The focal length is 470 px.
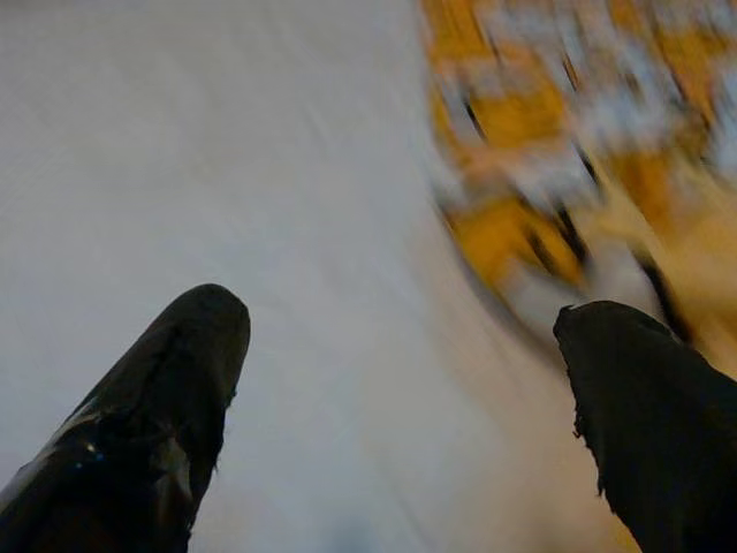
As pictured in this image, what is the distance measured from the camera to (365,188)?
0.36 m

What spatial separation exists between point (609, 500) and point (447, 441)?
0.14 m

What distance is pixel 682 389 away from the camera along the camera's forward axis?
0.216 ft

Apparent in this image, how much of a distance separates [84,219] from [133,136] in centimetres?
12.5

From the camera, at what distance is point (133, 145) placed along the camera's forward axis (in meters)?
0.41

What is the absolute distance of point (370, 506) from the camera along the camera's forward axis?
0.20 meters

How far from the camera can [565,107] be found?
1.376 ft

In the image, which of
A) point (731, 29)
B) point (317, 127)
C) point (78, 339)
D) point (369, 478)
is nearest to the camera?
point (369, 478)

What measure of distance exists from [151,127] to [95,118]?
6.6cm

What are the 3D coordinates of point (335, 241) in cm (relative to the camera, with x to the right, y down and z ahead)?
(-2.2, -2.1, 31.6)

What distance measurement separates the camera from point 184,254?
12.20 inches

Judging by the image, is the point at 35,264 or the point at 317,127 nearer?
the point at 35,264

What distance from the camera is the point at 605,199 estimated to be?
0.23m

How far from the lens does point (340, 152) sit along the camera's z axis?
399 mm

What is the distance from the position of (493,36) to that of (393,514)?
1.910 ft

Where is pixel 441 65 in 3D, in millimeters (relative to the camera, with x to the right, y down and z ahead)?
(84, -236, 529)

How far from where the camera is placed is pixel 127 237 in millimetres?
323

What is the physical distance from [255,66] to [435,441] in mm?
495

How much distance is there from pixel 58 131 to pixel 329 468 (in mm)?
417

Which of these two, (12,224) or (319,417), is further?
(12,224)

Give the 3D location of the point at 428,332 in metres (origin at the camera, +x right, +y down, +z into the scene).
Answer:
(0.034, 0.034, 0.260)

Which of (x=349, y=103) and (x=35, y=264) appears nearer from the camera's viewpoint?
(x=35, y=264)

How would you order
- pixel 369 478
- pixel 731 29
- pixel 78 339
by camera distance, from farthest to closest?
pixel 731 29, pixel 78 339, pixel 369 478
